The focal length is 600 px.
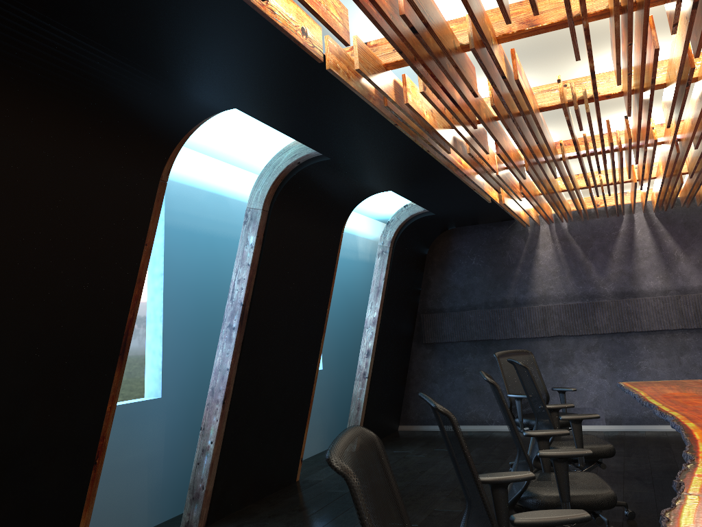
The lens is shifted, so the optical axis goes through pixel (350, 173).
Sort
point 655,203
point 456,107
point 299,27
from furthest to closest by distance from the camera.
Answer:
point 655,203 → point 456,107 → point 299,27

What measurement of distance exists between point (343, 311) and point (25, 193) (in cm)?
666

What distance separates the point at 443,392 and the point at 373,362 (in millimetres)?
1712

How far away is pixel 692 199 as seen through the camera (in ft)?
25.4

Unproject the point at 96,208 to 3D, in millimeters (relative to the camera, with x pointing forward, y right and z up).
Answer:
(3750, -1588, -218)

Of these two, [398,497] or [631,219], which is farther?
[631,219]

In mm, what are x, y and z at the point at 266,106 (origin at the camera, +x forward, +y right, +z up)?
(4083, -575, 451)

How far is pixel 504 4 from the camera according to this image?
2.76 m

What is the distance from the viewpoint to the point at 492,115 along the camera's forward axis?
470 centimetres

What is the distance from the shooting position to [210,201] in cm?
672

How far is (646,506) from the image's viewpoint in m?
4.92

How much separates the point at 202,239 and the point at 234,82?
3.22m

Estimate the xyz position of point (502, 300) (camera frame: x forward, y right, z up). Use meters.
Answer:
(9.21, 2.32, -1.95)

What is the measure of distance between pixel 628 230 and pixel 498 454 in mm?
3705

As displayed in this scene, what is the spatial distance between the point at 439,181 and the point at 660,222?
4.07 m

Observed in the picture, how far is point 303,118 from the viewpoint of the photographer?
4347 millimetres

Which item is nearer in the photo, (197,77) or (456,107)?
(197,77)

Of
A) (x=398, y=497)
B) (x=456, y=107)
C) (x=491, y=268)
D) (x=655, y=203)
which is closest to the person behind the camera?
(x=398, y=497)

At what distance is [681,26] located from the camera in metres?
3.27

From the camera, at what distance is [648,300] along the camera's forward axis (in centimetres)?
839

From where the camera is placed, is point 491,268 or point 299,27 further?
point 491,268

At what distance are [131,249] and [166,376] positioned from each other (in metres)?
2.15

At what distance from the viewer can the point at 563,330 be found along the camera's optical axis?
875 centimetres
